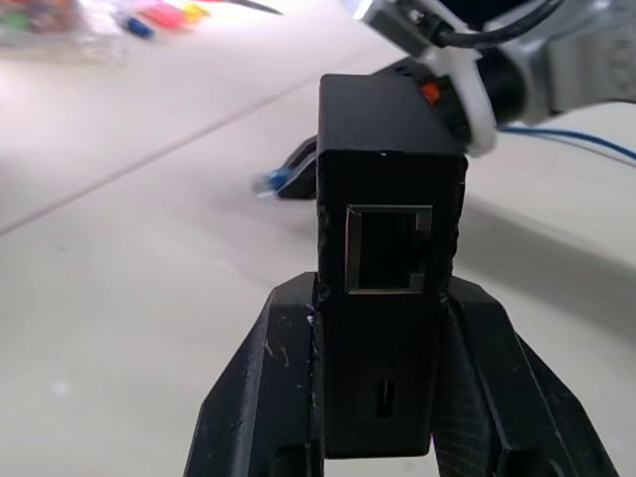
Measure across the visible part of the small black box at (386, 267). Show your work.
True span ~ 2.0 cm
Opposite edges: (319, 266), (451, 268)
Span in pixels = sqrt((451 - 319)**2 + (268 - 266)**2) = 132 px
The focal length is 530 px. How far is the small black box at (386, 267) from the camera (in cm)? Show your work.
Distance = focal length * true span / span in pixels = 530 * 2.0 / 132 = 8.0 cm
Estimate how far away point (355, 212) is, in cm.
7.6
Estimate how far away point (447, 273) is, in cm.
7.9
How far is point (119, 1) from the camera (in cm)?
46.0
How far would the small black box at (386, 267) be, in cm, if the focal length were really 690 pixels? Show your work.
Distance = focal length * true span / span in pixels = 690 * 2.0 / 132 = 10.5 cm
